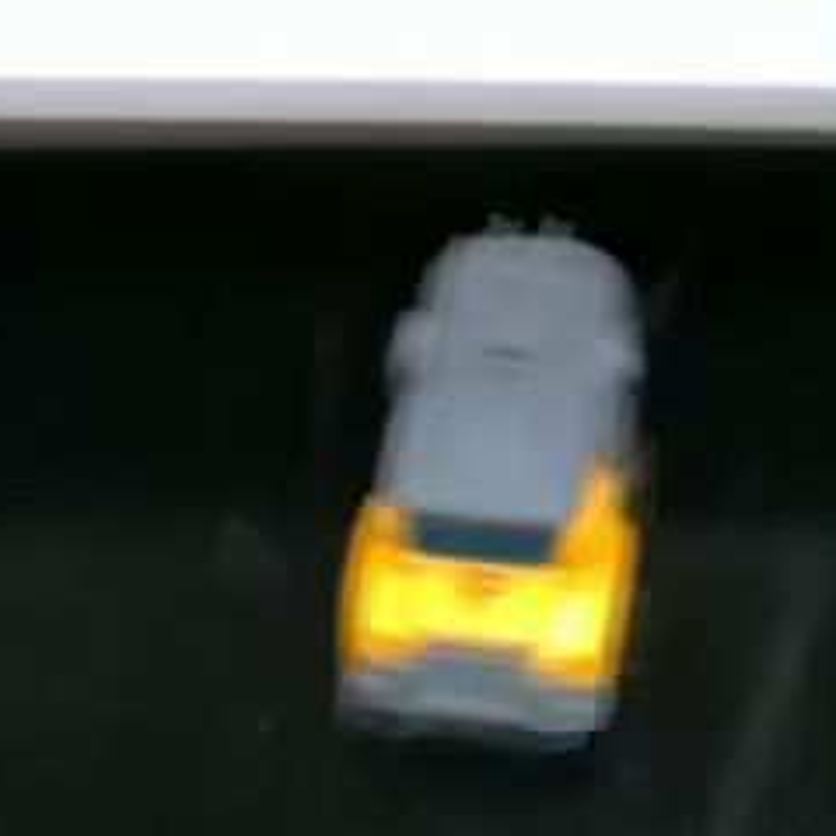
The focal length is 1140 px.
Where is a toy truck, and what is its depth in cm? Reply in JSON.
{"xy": [494, 536], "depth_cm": 22.6}
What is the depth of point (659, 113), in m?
0.274
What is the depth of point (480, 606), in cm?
23.3
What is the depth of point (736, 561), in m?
0.299
